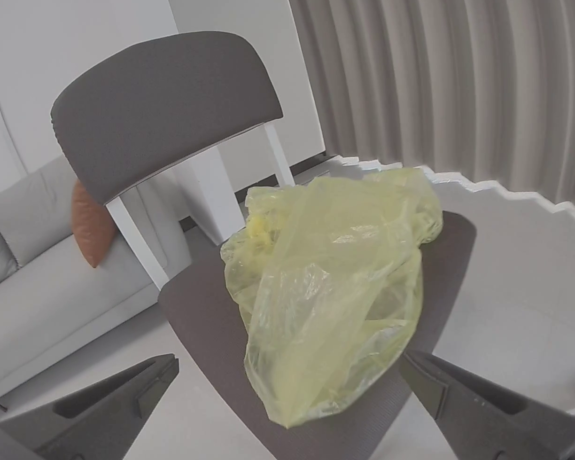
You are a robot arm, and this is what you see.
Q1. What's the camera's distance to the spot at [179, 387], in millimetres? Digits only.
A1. 644

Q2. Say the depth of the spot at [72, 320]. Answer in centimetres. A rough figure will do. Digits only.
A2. 63

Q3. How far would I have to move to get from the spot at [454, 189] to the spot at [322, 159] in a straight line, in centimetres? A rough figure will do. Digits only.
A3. 115

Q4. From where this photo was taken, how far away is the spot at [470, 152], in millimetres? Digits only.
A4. 1108

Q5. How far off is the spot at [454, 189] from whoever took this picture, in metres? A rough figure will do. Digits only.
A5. 1.21

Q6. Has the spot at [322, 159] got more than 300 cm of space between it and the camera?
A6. no

